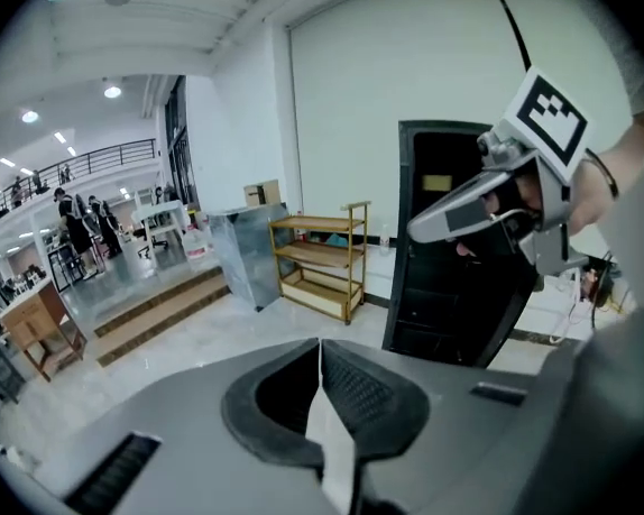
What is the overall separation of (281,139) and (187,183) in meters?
4.206

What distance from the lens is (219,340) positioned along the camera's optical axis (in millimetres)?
1090

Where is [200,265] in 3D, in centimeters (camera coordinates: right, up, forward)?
(-144.6, -9.7, 175.6)

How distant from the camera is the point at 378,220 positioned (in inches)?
48.74

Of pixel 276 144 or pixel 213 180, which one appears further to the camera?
pixel 213 180

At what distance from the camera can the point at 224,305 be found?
1487 millimetres

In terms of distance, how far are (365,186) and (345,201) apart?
0.677ft

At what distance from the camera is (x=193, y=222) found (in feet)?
8.653

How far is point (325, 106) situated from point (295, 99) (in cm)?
35.4

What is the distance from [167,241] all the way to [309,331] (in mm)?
3750

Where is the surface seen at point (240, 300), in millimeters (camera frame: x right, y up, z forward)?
(-804, -426, 1557)

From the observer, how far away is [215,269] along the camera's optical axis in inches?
72.89

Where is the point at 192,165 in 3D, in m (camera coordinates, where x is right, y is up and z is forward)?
(-2.414, 1.718, 2.456)

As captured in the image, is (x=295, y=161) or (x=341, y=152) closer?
(x=341, y=152)

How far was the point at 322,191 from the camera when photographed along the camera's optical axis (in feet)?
4.620

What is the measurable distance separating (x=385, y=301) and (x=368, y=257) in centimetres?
37.6

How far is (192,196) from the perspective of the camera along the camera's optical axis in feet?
12.067

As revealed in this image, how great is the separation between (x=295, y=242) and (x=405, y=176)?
1.224 m

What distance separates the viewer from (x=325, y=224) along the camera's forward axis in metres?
1.040

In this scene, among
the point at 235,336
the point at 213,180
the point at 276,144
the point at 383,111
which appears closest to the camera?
the point at 383,111

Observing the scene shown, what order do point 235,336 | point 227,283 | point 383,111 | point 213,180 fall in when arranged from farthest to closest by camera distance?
point 213,180 → point 227,283 → point 235,336 → point 383,111

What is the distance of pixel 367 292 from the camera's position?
52.67 inches

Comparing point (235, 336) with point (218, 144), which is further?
point (218, 144)
